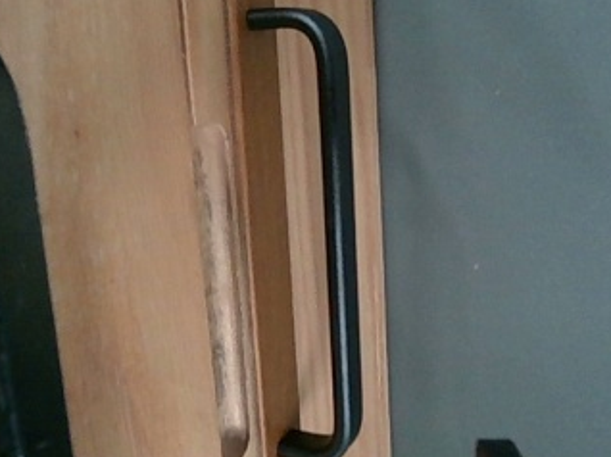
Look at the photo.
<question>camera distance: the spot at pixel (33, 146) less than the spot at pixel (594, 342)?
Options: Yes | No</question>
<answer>Yes</answer>
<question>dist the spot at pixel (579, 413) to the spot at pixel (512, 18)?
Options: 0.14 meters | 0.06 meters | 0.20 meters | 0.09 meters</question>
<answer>0.20 meters</answer>
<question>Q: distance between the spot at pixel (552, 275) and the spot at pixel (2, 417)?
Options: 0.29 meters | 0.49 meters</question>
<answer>0.29 meters</answer>
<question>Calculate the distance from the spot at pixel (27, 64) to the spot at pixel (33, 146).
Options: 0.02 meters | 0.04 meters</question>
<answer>0.02 meters</answer>
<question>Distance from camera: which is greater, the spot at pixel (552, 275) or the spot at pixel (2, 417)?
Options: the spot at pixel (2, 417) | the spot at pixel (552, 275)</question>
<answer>the spot at pixel (552, 275)</answer>
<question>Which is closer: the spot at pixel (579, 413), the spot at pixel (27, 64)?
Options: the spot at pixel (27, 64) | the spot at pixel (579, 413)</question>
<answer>the spot at pixel (27, 64)</answer>
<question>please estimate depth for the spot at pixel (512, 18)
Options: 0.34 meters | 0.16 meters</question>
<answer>0.34 meters</answer>
